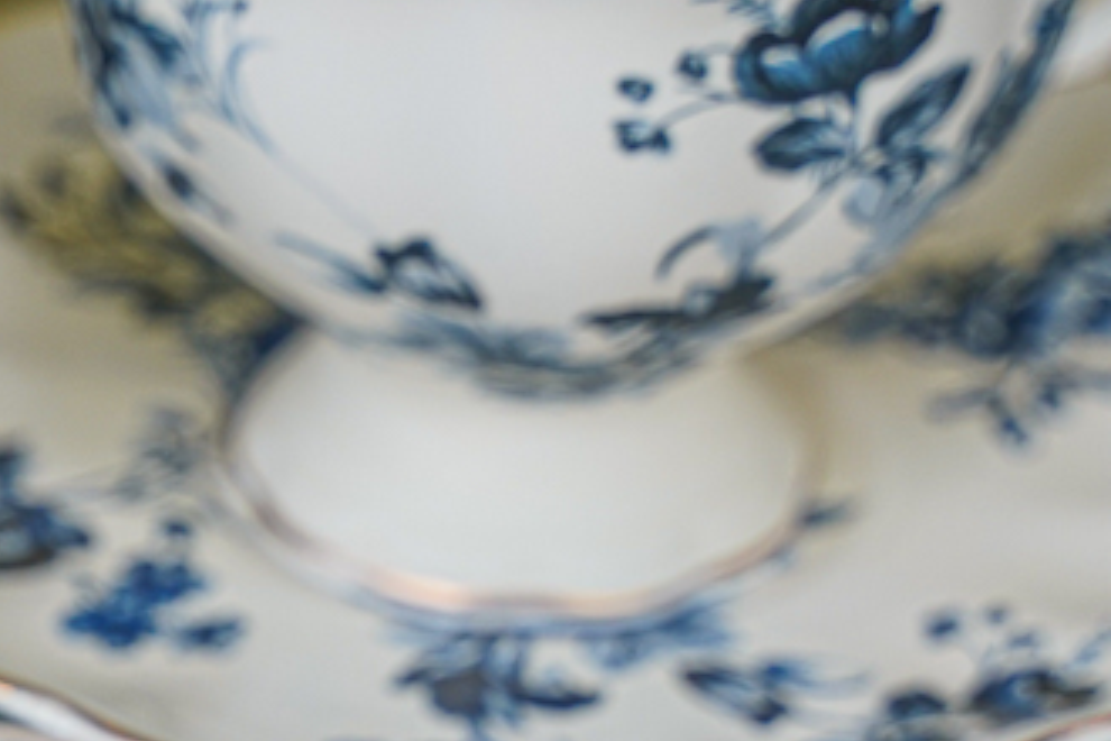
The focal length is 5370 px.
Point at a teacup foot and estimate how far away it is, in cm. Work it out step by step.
Pixel: (516, 479)
Edge pixels: (233, 466), (813, 493)
Size in the image = √((813 − 233)² + (493 − 466)²) = 581 px
Actual size ≈ 5.2 cm
Depth = focal length × actual size ÷ size in the image = 5370 × 5.2 ÷ 581 = 48.1 cm
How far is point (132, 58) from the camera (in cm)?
46.1
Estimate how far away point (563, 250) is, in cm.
45.1
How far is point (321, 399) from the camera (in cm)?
49.3
